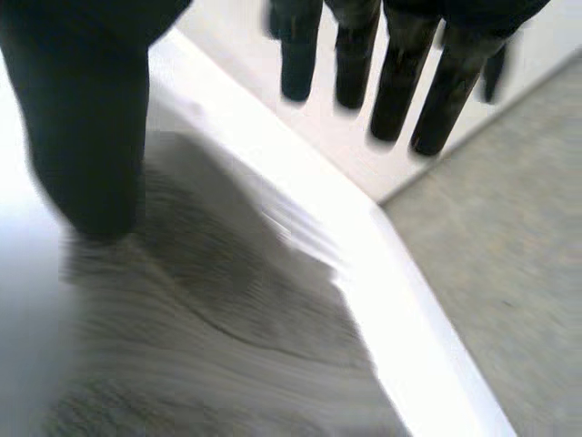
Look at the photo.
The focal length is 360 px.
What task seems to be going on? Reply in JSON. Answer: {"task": "unclear; a dark hand-like gripper is held over a white edge"}
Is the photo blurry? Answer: Yes, the photo is blurry.
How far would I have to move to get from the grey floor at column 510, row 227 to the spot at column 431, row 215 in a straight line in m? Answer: Around 0.164 metres
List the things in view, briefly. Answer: Dark gripper fingers, white edge, grey streaked surface, grey speckled surface
